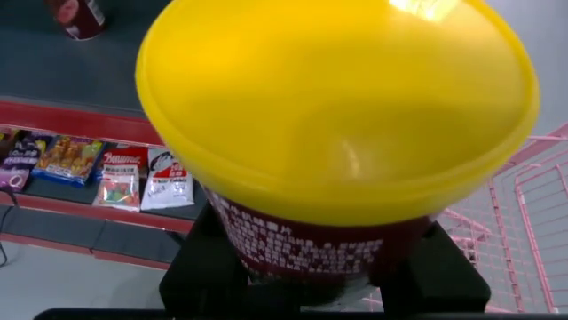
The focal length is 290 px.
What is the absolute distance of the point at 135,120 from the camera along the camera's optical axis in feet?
1.219

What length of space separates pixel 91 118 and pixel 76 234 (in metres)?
0.951

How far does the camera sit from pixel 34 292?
1095mm

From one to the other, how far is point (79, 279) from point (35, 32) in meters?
0.977

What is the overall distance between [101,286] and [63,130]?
3.054 feet

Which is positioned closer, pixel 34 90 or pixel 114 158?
pixel 34 90

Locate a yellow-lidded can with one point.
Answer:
[337,98]

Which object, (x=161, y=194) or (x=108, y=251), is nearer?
(x=161, y=194)

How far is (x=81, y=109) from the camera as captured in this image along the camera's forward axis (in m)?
0.381

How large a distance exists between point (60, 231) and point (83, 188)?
1.635 feet

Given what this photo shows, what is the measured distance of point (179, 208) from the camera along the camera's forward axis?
2.443ft

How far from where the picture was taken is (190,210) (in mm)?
742

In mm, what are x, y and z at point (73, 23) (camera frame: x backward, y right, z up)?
(-432, -311, 208)

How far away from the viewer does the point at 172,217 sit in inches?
29.09

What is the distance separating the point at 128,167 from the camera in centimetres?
75.9

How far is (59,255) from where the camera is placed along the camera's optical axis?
1.144 metres

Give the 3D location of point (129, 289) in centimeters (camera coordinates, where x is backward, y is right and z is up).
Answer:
(-108.3, -56.6, -47.0)

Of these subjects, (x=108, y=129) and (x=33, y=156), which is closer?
(x=108, y=129)
